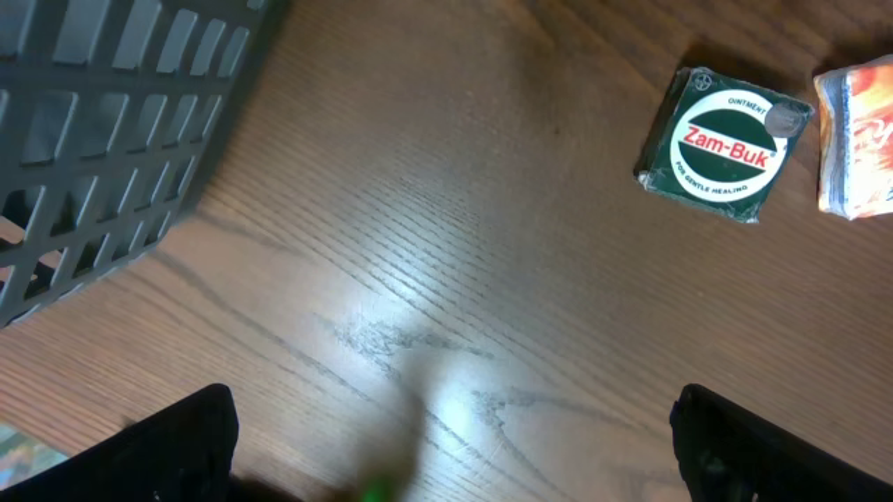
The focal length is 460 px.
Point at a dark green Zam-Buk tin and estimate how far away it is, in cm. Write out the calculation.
Pixel: (730, 124)
Edges: (656, 122), (783, 165)
Apparent span = √((783 − 656)² + (165 − 122)²) = 134 px
Real span ≈ 6.5 cm
Distance = focal length × real span / apparent span = 460 × 6.5 / 134 = 22.3 cm
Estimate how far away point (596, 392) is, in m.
0.30
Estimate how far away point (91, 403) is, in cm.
36.6
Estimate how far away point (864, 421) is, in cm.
28.0
